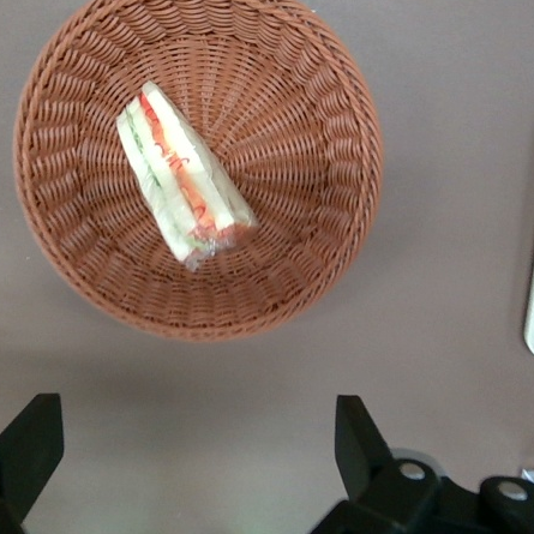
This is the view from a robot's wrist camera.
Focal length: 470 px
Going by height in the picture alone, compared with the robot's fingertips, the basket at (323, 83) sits higher.
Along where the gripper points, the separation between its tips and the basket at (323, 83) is 22.7 cm.
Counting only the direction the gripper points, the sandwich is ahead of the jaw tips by 17.6 cm.
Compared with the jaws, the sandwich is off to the left.
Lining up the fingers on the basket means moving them 8.1 cm to the right and 14.9 cm up.
